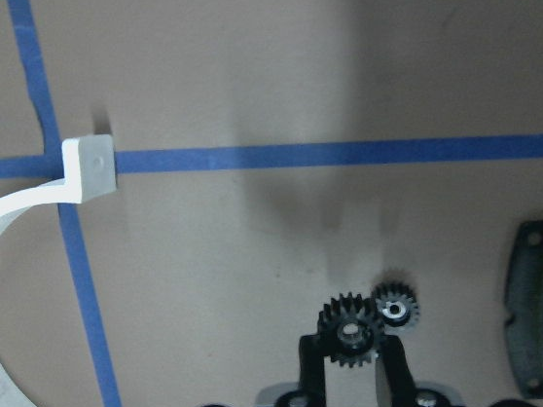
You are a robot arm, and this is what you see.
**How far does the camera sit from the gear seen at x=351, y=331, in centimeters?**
around 15.7 cm

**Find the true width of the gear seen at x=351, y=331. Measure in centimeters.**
around 2.1 cm

